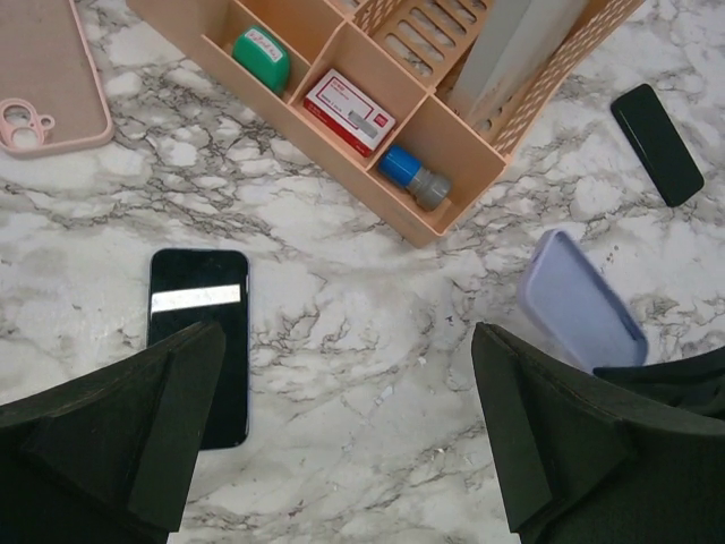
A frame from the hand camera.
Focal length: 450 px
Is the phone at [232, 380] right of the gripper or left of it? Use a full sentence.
From the hand's current position, the phone at [232, 380] is to the left.
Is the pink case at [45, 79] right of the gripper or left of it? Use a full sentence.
From the hand's current position, the pink case at [45, 79] is to the left.
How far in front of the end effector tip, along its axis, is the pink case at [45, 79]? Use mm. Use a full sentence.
Counting only the direction the gripper points, the pink case at [45, 79] is ahead of the jaw tips by 247 mm.
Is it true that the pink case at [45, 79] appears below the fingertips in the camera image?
No.
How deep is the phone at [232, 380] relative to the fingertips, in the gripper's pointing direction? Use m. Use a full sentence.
To be level with the phone at [232, 380], the gripper must still advance 0.071 m.
